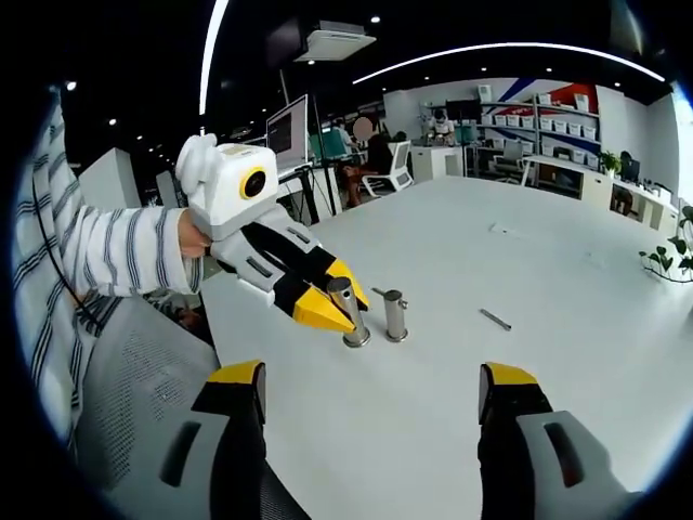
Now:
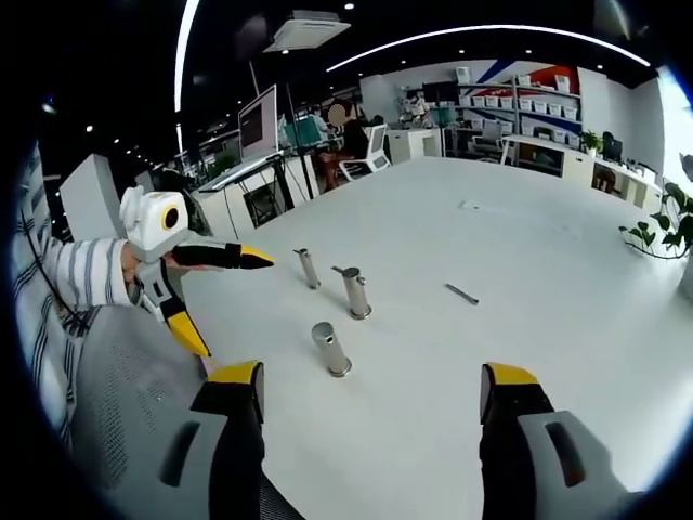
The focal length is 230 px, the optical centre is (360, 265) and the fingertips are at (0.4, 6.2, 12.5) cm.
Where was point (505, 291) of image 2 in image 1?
[534, 317]
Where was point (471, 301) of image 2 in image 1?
[504, 327]
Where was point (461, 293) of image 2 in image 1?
[495, 318]
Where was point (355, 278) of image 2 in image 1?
[397, 302]
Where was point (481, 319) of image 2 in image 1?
[512, 344]
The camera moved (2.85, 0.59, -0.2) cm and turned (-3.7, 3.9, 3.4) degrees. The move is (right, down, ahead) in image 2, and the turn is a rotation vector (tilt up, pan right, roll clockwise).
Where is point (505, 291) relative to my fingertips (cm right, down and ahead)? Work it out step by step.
In image 1: (534, 317)
Lens distortion: too large to triangulate
Estimated depth ≈ 25.9 cm
Right of the camera ≈ 19.0 cm
Down from the camera ≈ 3.5 cm
Offset = (right, down, depth) − fingertips = (19.0, 3.5, 25.9) − (0.4, 6.2, 12.5) = (18.6, -2.7, 13.4) cm
Between the fingers? no
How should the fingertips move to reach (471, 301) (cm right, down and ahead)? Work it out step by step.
In image 1: (504, 327)
Lens distortion: too large to triangulate
Estimated depth ≈ 26.1 cm
Right of the camera ≈ 13.8 cm
Down from the camera ≈ 4.5 cm
Offset = (right, down, depth) − fingertips = (13.8, 4.5, 26.1) − (0.4, 6.2, 12.5) = (13.4, -1.7, 13.6) cm
Between the fingers? no
